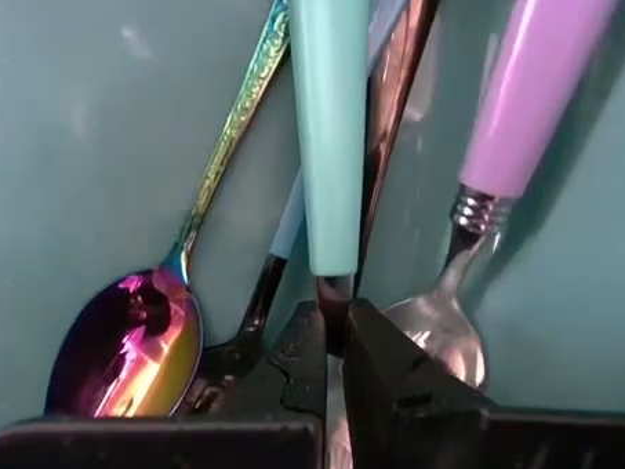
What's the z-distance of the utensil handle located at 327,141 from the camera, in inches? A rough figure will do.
Its depth is about 4 inches.
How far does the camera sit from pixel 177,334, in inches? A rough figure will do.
4 inches, roughly.
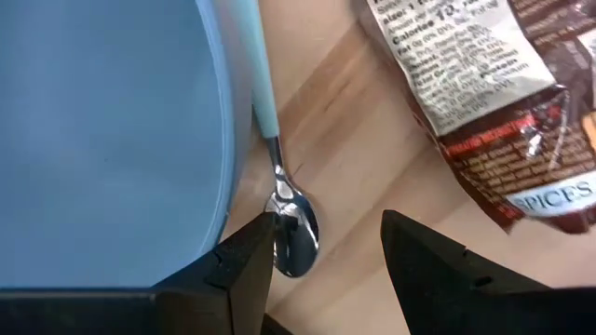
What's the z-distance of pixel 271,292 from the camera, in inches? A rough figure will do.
Its depth is about 7 inches.
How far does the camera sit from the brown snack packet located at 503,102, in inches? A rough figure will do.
4 inches, roughly.
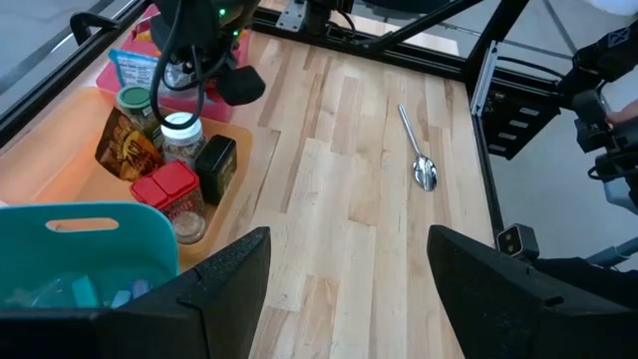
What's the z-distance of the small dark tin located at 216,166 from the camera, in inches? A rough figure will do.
Its depth is about 15 inches.
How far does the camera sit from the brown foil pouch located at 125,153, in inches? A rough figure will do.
15 inches, roughly.
